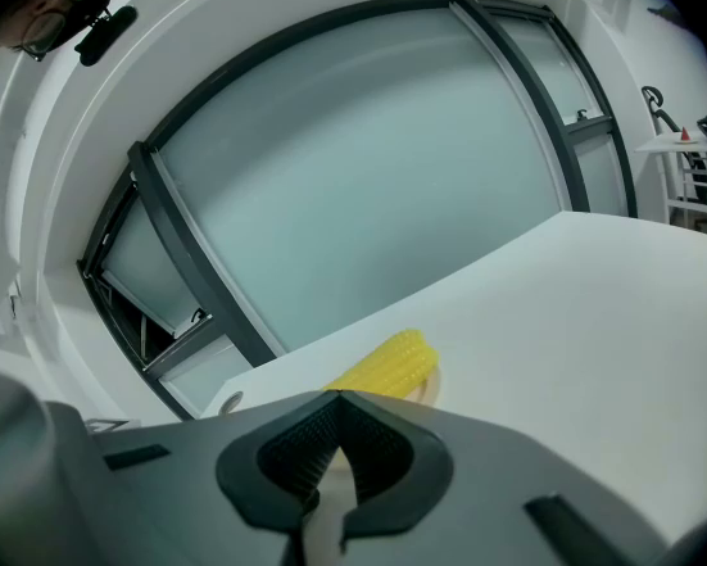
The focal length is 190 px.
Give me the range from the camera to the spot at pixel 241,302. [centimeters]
around 68.5 cm

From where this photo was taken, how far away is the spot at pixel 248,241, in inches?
around 25.1 in

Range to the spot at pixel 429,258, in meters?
around 0.680 m

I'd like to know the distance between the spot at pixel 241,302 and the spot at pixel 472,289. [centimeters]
around 74.4 cm

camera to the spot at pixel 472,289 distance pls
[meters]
around 0.257 m

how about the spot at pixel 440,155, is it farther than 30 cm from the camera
yes

